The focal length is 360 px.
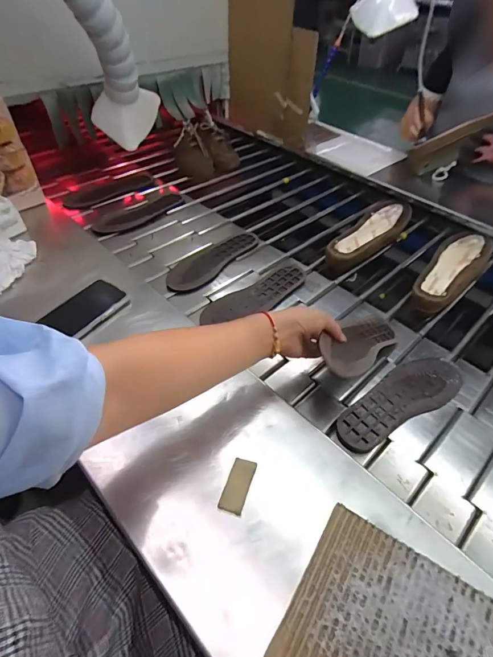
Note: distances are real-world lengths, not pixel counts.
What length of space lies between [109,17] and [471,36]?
1.017 m

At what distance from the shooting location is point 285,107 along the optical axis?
1099 millimetres

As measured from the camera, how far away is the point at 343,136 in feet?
4.065

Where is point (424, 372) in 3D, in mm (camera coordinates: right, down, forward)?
(292, 72, 590)

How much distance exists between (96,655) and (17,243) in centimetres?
66.1

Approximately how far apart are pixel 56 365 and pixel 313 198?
95.1cm

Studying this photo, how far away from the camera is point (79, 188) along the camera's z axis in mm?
997

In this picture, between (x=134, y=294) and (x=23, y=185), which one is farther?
(x=23, y=185)

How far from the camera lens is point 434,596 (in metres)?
0.349

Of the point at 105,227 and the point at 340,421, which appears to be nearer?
the point at 340,421

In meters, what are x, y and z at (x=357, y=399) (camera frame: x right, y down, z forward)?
(0.168, 0.108, 0.543)

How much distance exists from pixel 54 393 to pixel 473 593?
422 mm

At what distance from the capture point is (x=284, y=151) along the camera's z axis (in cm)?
121.3

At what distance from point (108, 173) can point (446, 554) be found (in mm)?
1179

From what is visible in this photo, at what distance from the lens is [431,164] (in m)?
1.024

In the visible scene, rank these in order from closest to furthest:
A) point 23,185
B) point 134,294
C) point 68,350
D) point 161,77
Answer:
point 68,350 → point 134,294 → point 23,185 → point 161,77

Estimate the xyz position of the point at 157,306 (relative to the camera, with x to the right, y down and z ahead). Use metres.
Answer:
(-0.158, -0.040, 0.640)

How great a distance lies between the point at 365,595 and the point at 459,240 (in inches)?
27.82

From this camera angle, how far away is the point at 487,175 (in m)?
1.121

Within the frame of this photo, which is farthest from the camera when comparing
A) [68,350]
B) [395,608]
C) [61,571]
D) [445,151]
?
[445,151]

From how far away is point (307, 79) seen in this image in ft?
3.474

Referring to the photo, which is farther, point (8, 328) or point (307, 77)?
point (307, 77)

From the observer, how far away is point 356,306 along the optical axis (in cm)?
70.8
